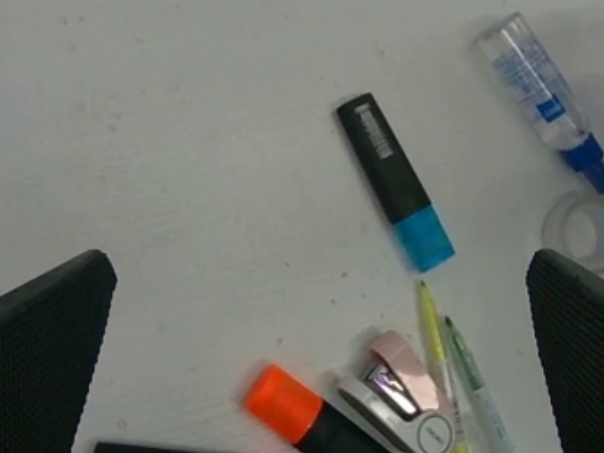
Tell me the distance from the viewpoint to point <530, 225>. In centimetres, please. A rough figure will do. -> 43 cm
Note to self: check how much farther point <553, 148> is from the camera than point <161, 298>. In centimetres, please. A rough figure will do. -> 7 cm
Which is nearer in depth, point <202, 282> or point <464, 15>? -> point <202, 282>
Does point <130, 252> sit beyond the 20 cm mark from the camera? True or false? -> true
